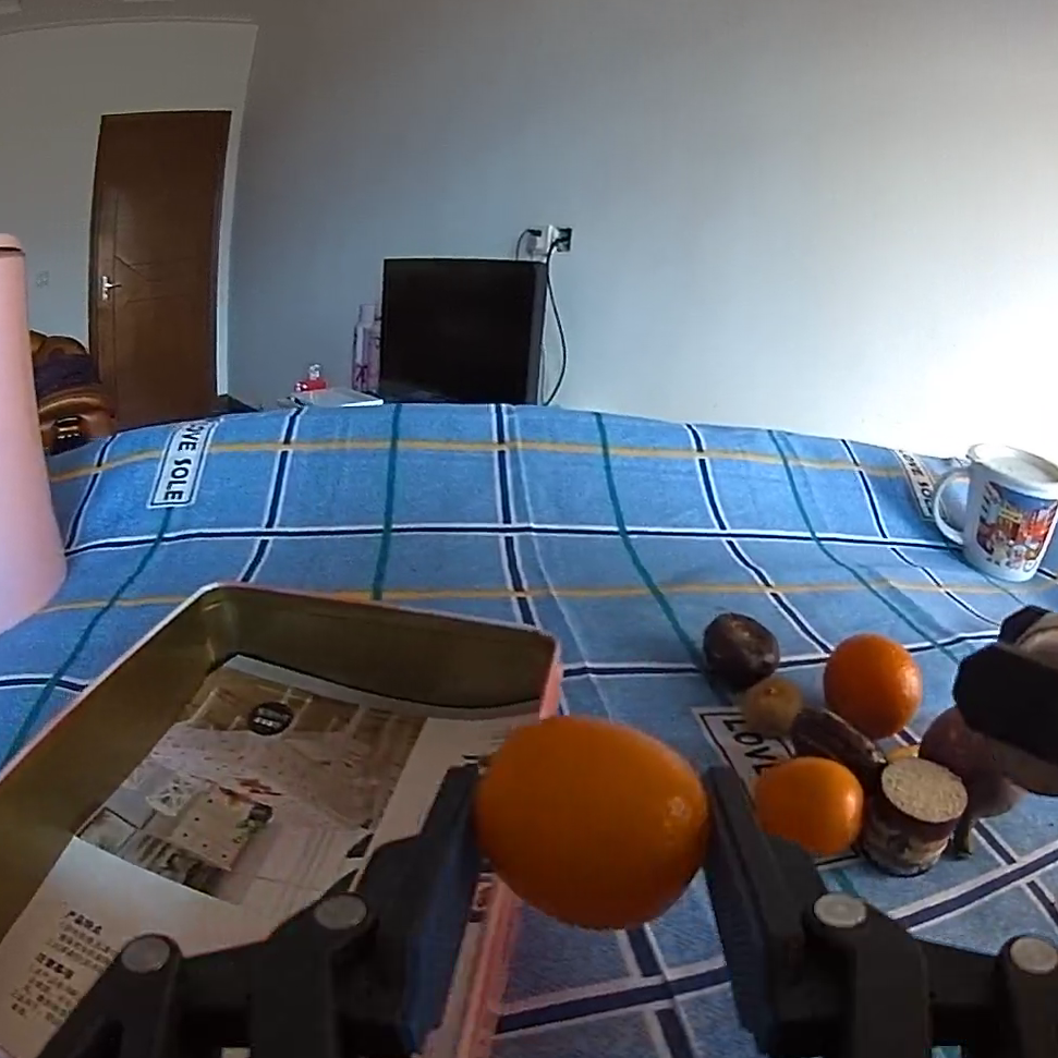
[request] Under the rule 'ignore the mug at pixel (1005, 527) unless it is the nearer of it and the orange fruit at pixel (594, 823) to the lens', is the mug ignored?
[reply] yes
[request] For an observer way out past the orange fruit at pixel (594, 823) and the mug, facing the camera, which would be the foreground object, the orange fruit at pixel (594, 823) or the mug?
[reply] the mug
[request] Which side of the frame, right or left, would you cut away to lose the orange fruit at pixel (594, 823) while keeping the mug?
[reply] left
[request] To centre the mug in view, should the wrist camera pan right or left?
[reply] right
